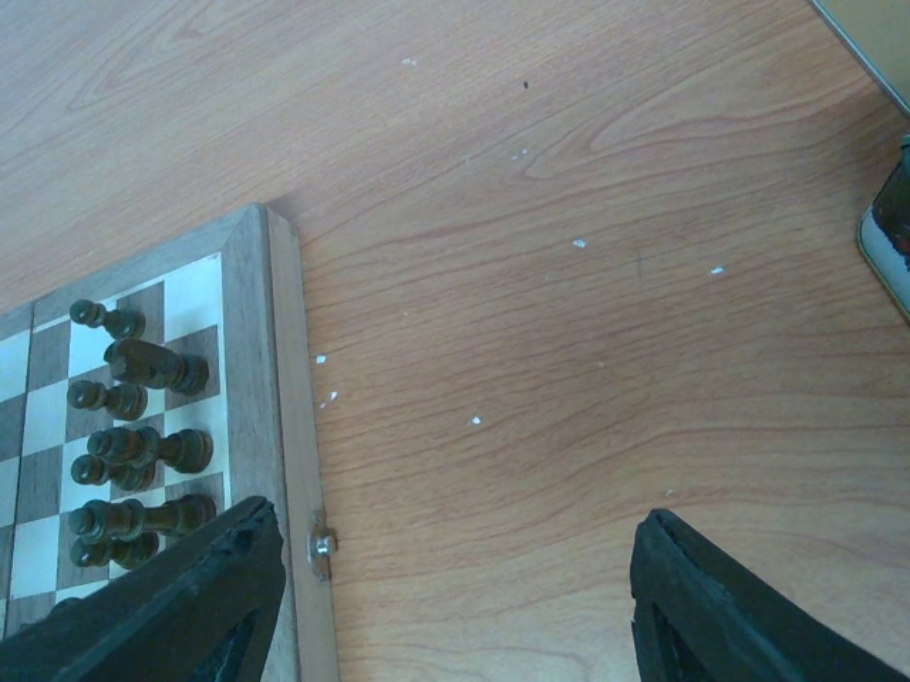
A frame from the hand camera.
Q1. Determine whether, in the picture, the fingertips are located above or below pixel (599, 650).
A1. In the picture, the fingertips are above pixel (599, 650).

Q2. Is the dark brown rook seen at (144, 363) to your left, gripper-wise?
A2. yes

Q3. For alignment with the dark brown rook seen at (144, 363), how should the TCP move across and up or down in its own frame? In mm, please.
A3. The alignment correction needed for the dark brown rook seen at (144, 363) in the end effector's frame is 116 millimeters to the left and 28 millimeters down.

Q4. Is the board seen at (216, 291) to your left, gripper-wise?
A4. yes

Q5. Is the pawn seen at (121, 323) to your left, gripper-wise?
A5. yes

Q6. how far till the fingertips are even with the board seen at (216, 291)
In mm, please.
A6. Depth-wise, along the approach, the board seen at (216, 291) lies in front of the fingers by 147 millimeters.

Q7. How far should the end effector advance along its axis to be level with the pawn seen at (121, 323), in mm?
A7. Looking down the gripper's axis, the fingertips are behind the pawn seen at (121, 323) by 143 millimeters.

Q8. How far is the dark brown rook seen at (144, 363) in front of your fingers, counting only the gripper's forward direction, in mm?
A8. Along where the gripper points, the separation between its tips and the dark brown rook seen at (144, 363) is 103 millimeters.

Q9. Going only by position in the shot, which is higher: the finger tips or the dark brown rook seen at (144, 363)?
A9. The dark brown rook seen at (144, 363) is higher in the shot.

